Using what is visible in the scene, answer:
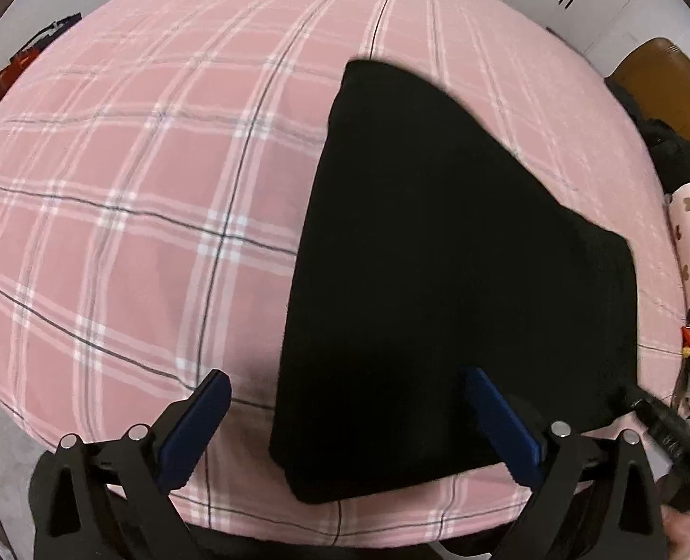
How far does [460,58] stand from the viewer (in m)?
0.302

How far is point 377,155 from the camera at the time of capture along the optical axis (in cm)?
16.4

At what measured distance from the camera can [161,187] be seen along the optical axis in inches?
6.39

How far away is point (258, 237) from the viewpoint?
16.8 cm

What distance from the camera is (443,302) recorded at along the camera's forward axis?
0.481 ft

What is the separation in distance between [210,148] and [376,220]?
13.0cm

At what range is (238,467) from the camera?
0.130 m

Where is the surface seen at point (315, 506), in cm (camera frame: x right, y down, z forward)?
(-1.8, 13.1, 13.3)

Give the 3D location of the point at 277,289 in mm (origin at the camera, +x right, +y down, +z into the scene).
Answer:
(-38, 5, 162)

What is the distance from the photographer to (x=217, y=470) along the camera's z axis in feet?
0.416

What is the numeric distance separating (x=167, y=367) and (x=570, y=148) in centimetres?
52.3

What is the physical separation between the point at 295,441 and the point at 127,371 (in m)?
0.105

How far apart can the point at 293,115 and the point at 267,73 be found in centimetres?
6.7

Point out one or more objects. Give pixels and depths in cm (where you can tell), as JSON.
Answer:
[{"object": "pink plaid bed", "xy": [136, 213], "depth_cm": 15.4}, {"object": "wooden headboard", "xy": [673, 80]}]

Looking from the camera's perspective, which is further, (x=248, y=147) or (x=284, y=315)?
(x=248, y=147)

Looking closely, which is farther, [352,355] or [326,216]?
[326,216]

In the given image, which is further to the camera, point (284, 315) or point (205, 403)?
point (284, 315)

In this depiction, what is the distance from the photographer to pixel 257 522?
0.123m
